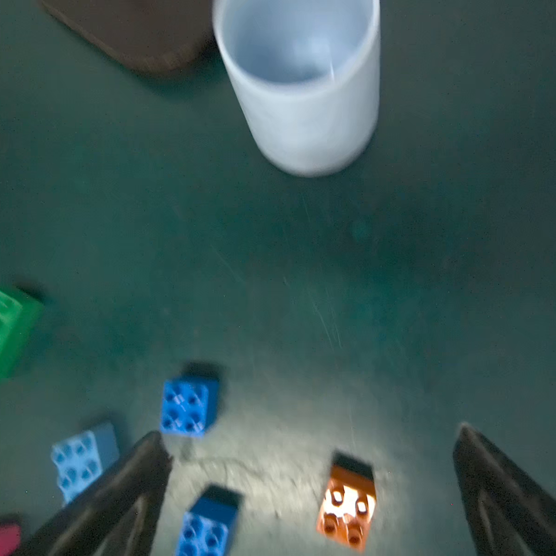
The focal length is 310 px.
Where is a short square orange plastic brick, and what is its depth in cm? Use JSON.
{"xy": [351, 499], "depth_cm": 20.6}
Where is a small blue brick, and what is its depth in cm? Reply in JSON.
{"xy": [85, 454], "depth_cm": 22.6}
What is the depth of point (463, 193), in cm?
24.0
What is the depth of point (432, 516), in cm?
21.5
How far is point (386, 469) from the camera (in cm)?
22.2
